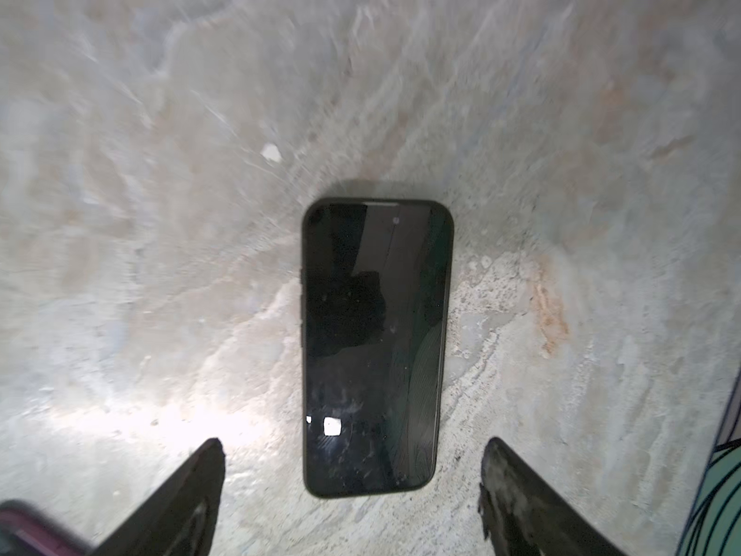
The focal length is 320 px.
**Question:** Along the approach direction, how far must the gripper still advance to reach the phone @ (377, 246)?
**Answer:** 0.080 m

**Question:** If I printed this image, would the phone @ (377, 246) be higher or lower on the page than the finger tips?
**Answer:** higher

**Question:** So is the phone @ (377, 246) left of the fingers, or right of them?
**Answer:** right

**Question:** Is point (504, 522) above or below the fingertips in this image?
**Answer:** below

